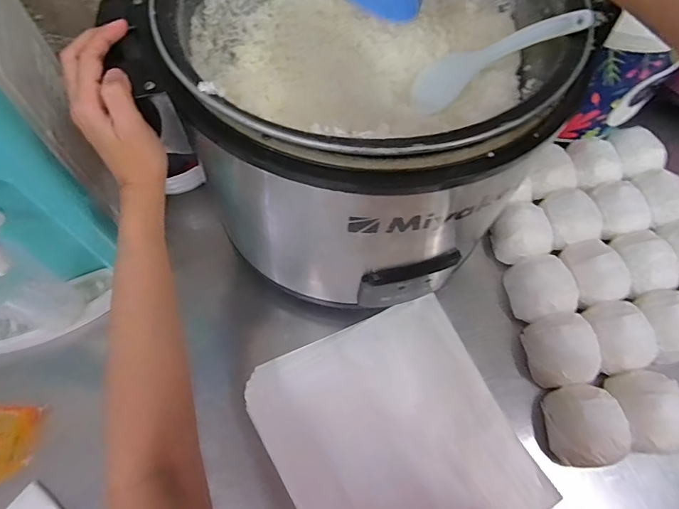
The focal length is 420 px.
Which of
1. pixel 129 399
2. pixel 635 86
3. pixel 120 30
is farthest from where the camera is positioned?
pixel 635 86

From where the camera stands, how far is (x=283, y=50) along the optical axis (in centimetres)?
50.6

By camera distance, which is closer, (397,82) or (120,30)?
(120,30)

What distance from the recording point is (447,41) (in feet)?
1.528

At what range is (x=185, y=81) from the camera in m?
0.298

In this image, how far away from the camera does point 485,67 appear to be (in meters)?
0.427

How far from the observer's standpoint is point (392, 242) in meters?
0.476

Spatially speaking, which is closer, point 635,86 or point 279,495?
point 279,495

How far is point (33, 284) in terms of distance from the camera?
0.456m

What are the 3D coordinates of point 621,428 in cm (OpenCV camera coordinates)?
(30.9, 19.0, 45.9)

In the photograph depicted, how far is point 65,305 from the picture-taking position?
0.501 meters

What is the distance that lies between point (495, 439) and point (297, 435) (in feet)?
0.746

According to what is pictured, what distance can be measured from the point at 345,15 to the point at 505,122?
308 mm

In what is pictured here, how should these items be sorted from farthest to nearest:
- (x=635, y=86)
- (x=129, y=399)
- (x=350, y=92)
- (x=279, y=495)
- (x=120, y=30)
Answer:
(x=635, y=86), (x=350, y=92), (x=279, y=495), (x=120, y=30), (x=129, y=399)

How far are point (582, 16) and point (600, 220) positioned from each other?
1.066 ft

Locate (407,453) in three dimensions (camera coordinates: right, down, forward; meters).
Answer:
(0.077, 0.224, 0.472)

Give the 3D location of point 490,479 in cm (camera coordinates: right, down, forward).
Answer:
(16.6, 24.6, 45.9)

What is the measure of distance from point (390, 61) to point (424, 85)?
56mm

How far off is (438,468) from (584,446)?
0.506 feet

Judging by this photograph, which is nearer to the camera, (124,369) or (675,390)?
(124,369)

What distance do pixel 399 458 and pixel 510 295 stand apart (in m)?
0.251

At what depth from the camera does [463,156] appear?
297 millimetres

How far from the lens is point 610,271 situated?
0.545 m
